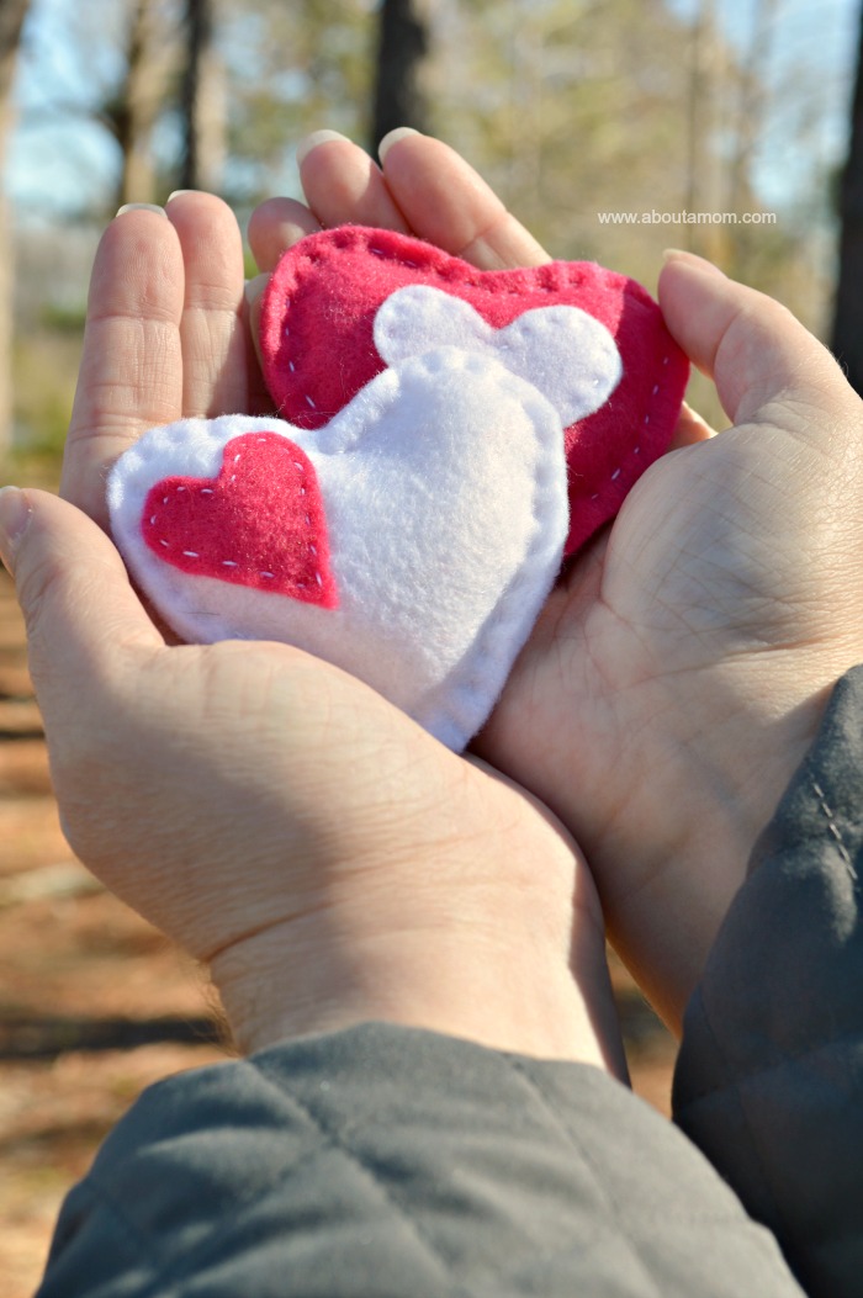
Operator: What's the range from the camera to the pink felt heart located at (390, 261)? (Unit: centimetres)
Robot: 35.8 cm, roughly.
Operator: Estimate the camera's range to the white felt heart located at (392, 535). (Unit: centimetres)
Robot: Maybe 31.9 cm.
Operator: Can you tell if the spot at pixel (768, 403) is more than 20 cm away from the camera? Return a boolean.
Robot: True
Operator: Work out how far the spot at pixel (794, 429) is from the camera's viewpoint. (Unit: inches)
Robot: Looks like 12.6 in.
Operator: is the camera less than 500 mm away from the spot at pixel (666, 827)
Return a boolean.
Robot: True
